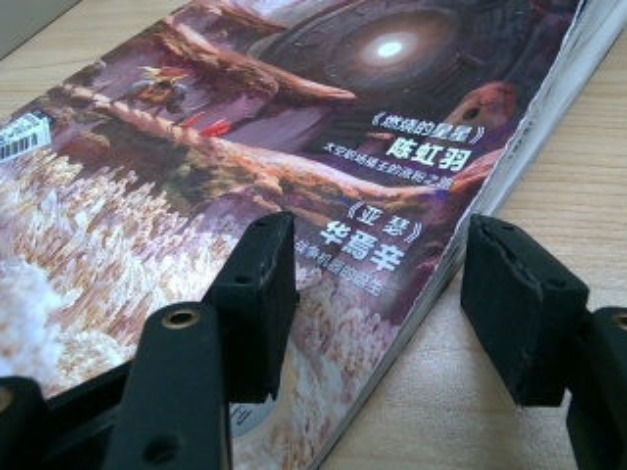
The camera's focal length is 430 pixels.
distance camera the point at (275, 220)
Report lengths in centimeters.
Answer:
8.6 cm
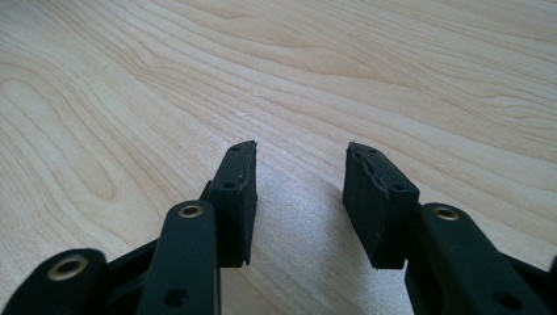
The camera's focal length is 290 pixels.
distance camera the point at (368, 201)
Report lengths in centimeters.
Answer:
7.8 cm
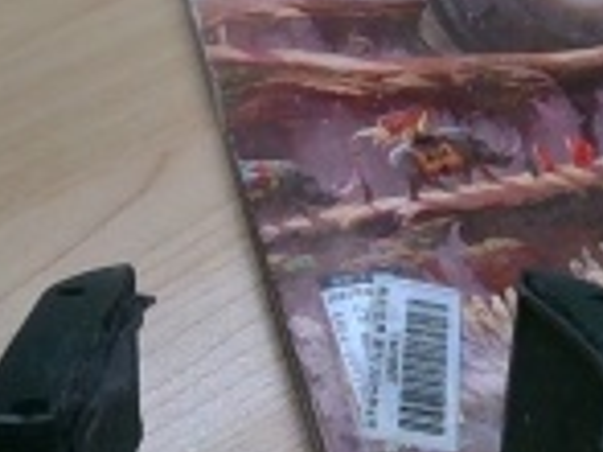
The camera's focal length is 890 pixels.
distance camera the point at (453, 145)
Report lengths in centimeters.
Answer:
22.9 cm
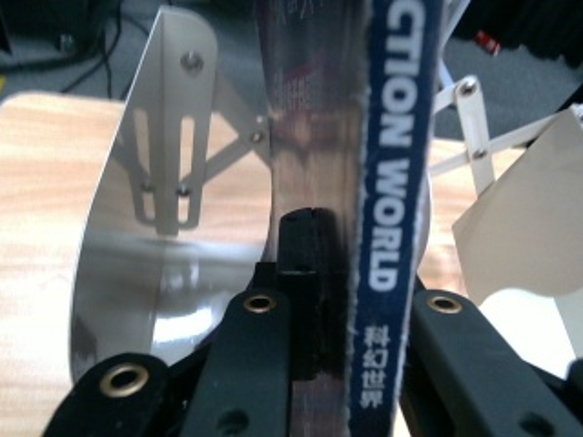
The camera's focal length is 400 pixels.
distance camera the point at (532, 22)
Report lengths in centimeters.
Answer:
209.9 cm
